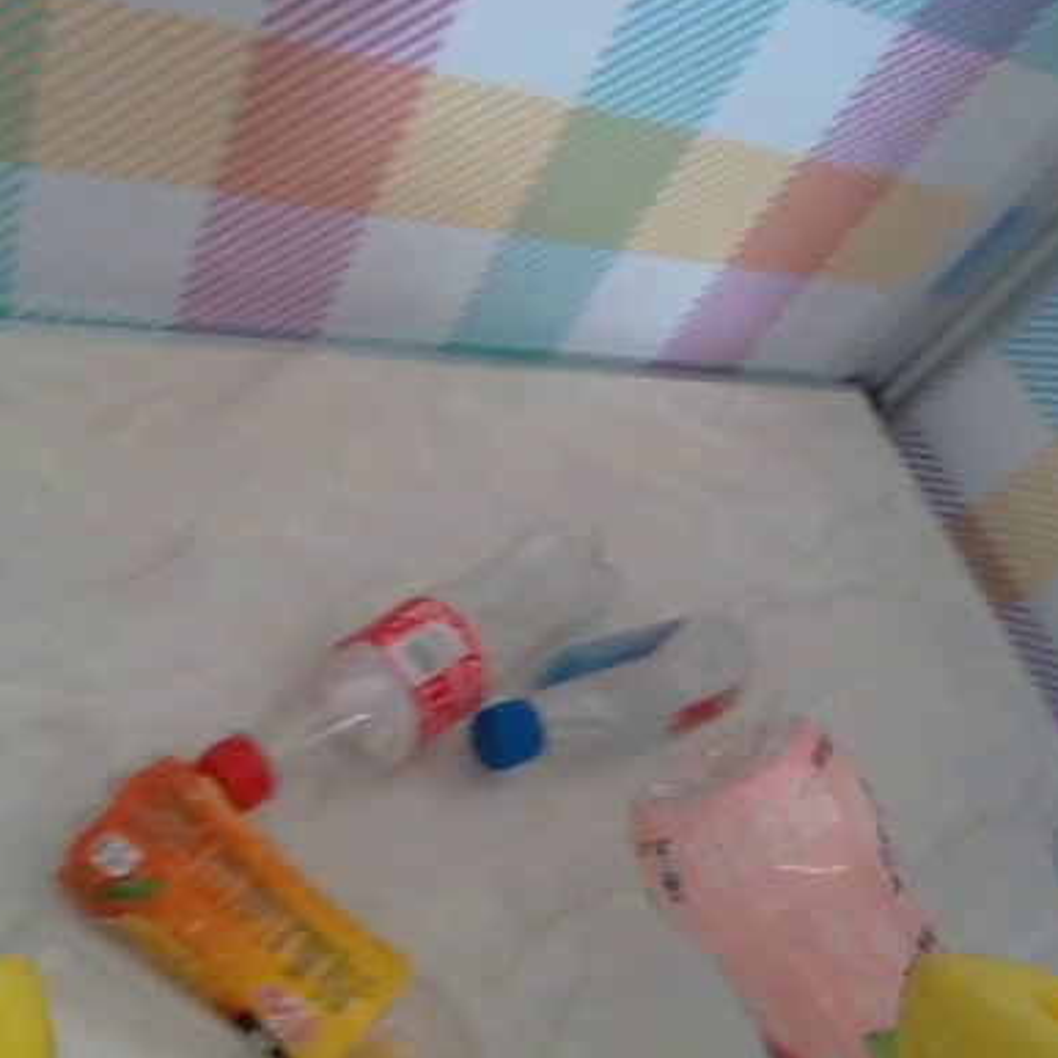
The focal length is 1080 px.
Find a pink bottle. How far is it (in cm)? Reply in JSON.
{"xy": [784, 891], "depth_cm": 28.5}
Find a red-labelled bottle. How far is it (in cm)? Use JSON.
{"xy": [413, 669], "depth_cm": 45.4}
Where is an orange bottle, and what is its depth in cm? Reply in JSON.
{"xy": [221, 916], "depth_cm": 37.1}
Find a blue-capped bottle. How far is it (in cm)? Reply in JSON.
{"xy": [619, 693], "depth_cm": 52.3}
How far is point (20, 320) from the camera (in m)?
0.560
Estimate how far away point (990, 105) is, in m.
0.670
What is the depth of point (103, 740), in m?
0.447
